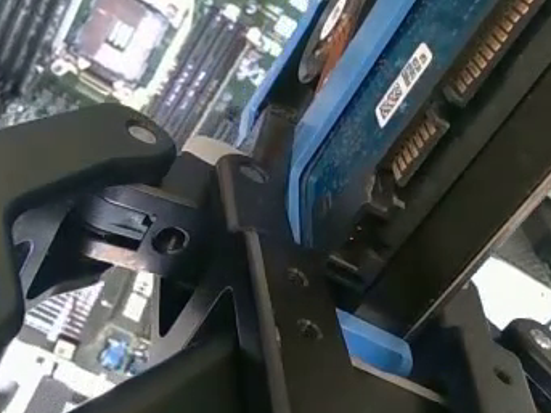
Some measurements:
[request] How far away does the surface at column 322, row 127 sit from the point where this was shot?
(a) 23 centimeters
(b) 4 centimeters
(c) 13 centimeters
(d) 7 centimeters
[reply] c
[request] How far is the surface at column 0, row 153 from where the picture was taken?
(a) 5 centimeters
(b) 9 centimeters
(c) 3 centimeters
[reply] b
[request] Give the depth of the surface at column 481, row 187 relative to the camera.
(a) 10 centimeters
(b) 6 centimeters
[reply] a
